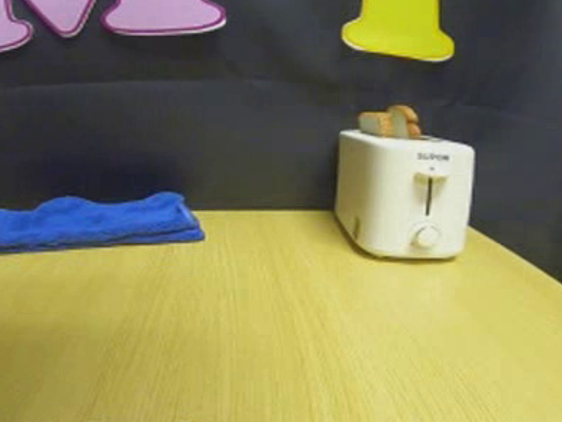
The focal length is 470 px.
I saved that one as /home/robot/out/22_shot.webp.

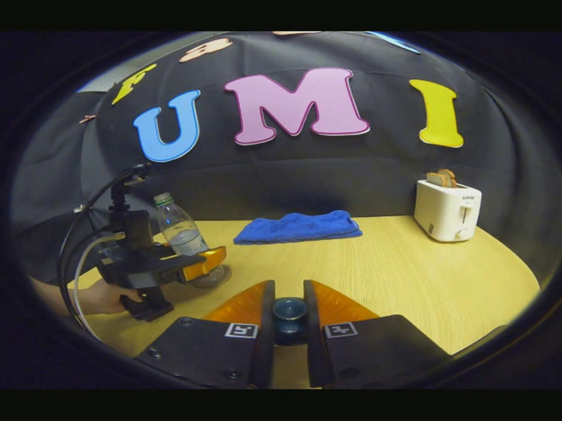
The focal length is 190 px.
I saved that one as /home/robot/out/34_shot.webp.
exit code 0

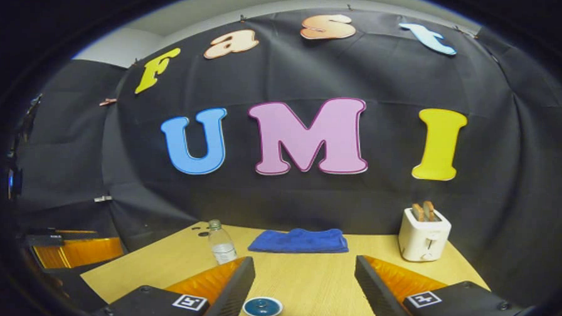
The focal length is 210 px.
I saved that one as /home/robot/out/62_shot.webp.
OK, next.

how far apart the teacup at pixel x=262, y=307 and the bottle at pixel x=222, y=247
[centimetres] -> 19.5
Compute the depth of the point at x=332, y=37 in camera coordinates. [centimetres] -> 55.7
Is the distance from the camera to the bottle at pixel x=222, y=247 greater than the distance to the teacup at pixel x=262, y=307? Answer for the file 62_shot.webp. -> Yes
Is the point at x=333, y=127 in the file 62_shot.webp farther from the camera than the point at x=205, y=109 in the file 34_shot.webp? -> Yes
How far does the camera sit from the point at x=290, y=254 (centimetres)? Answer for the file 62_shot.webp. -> 58.9
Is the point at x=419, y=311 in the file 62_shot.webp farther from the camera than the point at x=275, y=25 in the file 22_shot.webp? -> No
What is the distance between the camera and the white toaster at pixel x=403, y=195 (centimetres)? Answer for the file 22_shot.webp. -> 48.2
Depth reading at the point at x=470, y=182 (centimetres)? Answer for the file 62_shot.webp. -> 47.2
